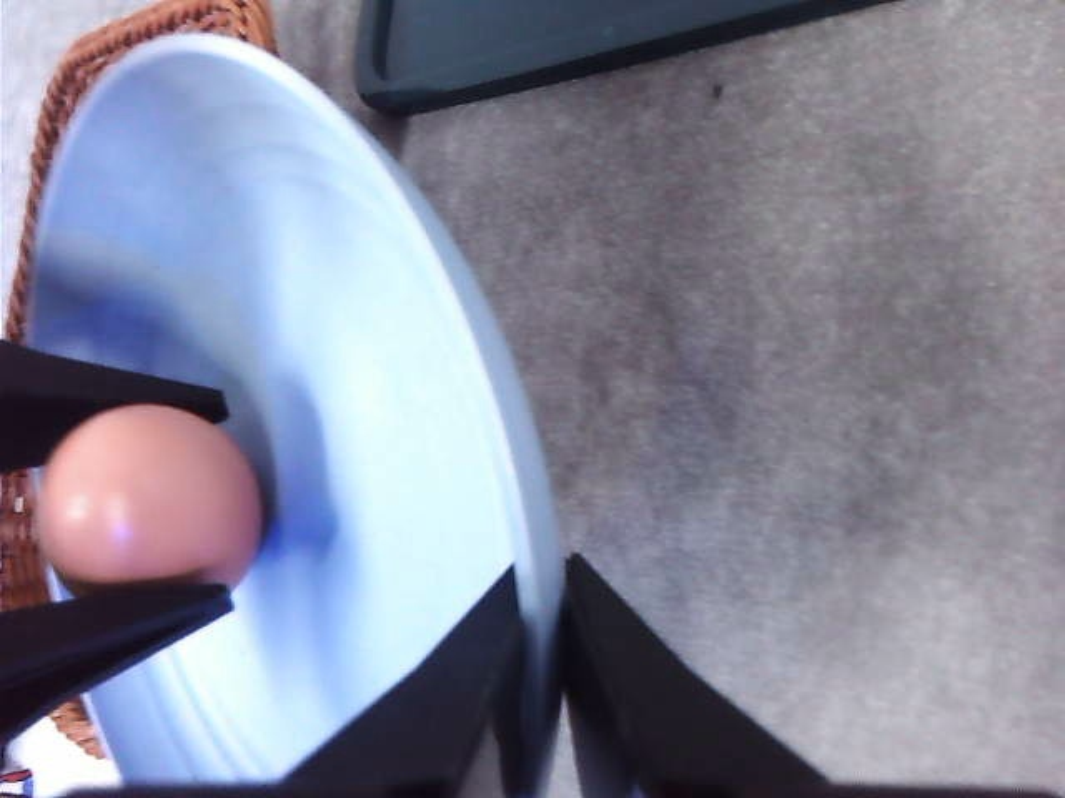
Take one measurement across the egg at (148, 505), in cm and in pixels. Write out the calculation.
Actual size ≈ 3.6 cm
Opposite edges: (145, 405), (151, 580)
Size in pixels = √((151 − 145)² + (580 − 405)²) = 175 px
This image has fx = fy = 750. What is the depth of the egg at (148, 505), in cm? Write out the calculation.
Distance from the camera = focal length × actual size ÷ size in pixels = 750 × 3.6 ÷ 175 = 15.4 cm
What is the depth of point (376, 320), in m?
0.147
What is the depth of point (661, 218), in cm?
22.5
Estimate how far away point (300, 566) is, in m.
0.176
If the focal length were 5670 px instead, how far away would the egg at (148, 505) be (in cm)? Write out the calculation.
Distance from the camera = focal length × actual size ÷ size in pixels = 5670 × 3.6 ÷ 175 = 116.6 cm
